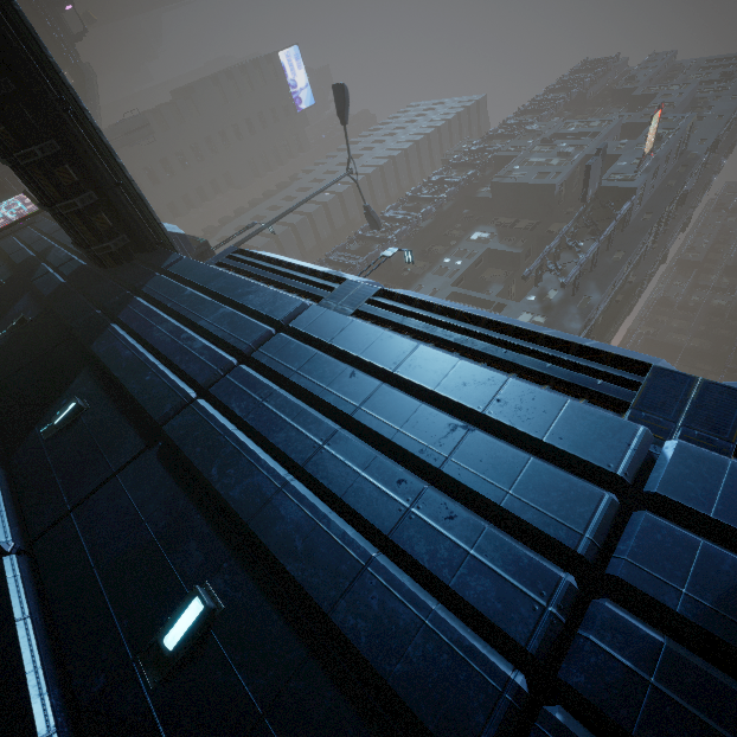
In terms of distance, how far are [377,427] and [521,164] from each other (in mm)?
40964

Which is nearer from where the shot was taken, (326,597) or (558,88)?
(326,597)

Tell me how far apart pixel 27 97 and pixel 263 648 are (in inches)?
524

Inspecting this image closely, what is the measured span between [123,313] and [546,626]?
1067 centimetres

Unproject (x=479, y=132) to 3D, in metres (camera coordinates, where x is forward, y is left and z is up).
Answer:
(71.77, -20.90, 44.57)

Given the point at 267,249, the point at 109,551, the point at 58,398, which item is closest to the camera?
the point at 109,551

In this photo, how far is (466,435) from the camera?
4.62 metres

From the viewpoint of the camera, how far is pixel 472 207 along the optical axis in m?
39.1

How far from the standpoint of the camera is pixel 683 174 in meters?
33.7

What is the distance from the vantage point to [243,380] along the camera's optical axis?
21.2 ft

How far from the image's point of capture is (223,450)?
215 inches

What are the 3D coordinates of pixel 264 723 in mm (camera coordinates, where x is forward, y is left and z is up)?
(3359, 923, -3159)

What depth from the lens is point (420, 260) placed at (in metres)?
35.2

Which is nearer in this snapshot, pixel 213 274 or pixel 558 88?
pixel 213 274

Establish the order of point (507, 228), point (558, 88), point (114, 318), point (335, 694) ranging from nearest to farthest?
point (335, 694)
point (114, 318)
point (507, 228)
point (558, 88)

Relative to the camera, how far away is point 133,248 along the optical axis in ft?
40.6

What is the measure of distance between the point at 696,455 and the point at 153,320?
32.8 ft

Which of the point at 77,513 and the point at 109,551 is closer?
the point at 109,551

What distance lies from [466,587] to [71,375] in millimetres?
9347

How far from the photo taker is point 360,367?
6152mm

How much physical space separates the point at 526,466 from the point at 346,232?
185 ft

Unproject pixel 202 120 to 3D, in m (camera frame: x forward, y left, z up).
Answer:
(64.90, 28.51, 42.51)

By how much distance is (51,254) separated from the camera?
1542 cm
